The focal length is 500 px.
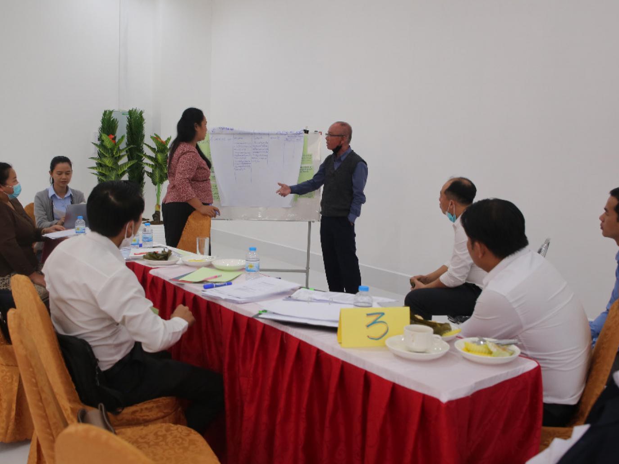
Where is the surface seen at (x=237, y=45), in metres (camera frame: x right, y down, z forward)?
(-1.07, -2.76, 7.37)

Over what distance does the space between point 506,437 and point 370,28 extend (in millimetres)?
4751

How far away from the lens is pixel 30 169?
6628 mm

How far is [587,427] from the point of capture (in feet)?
2.69

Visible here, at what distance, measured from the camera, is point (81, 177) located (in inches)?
287

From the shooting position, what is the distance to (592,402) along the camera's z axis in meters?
1.70

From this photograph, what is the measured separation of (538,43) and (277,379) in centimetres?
360

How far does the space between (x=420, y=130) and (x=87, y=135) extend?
491 cm

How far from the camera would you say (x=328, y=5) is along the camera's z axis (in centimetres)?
585

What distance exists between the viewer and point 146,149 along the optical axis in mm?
7764

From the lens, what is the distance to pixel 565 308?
5.50ft

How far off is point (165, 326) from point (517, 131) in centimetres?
356

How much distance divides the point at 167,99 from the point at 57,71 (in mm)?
1528

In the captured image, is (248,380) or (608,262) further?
(608,262)

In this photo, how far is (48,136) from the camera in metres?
6.76

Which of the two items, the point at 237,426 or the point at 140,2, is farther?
the point at 140,2

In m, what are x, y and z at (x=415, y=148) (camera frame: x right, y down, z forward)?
(1.04, -0.82, 5.01)

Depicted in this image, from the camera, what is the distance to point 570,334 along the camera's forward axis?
167 cm

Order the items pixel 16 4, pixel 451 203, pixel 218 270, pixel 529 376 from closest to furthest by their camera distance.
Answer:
pixel 529 376, pixel 218 270, pixel 451 203, pixel 16 4

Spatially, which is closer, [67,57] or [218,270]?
[218,270]

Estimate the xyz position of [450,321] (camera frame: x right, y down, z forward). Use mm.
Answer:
(969, 620, 3500)

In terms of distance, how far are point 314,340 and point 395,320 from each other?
275 mm

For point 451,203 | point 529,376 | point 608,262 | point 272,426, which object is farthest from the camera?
point 608,262
